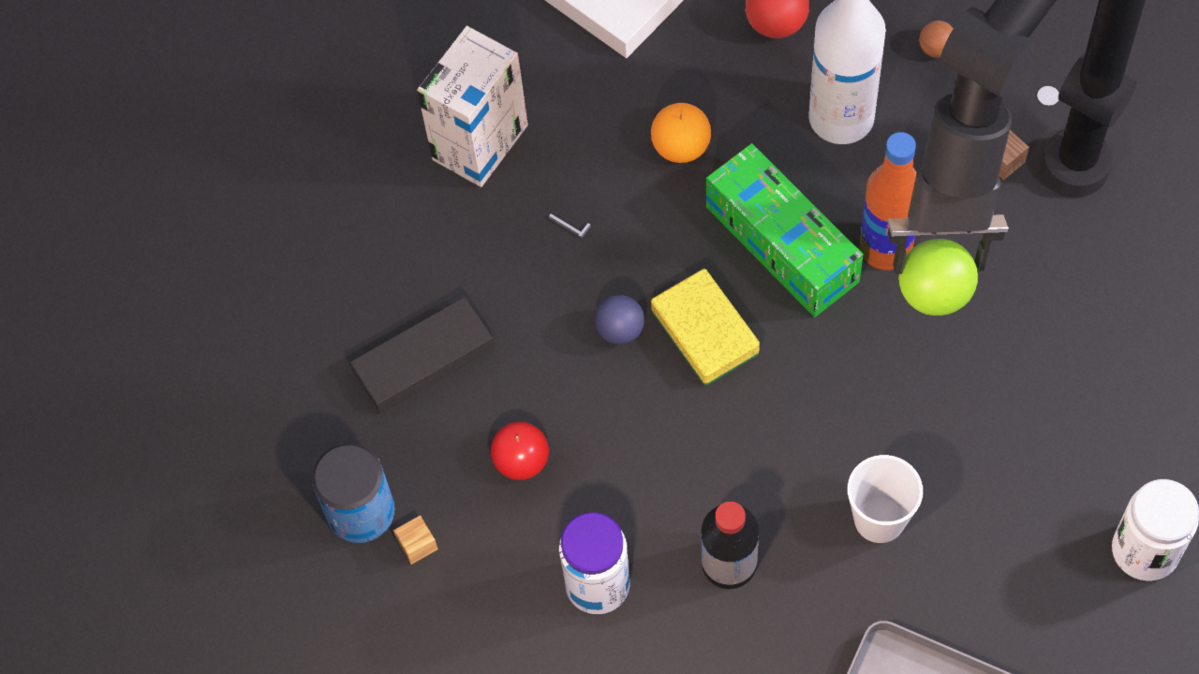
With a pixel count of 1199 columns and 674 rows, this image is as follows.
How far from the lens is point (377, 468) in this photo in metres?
2.421

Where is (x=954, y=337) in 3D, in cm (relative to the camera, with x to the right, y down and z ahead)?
(39.4, 0.1, 257.7)

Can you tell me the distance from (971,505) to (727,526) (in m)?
0.309

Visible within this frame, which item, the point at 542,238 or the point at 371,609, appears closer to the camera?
the point at 371,609

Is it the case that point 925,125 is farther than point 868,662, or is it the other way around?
point 925,125

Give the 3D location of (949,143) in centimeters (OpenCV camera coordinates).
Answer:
(31.8, -17.6, 211.9)

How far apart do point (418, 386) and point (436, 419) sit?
0.139ft

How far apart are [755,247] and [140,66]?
0.773 m

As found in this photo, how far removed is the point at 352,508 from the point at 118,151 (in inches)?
23.31

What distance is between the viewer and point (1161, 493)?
235.8 centimetres

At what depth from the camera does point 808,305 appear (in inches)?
101.75

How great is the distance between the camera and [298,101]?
2742 mm

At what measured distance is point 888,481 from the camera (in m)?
2.467

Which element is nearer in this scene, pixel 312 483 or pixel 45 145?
pixel 312 483

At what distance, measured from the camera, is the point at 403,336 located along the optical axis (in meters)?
2.575

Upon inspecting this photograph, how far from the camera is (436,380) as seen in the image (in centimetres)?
257.8

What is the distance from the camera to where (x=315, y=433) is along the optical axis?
256.1cm

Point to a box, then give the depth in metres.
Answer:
[473, 106], 2.544 metres
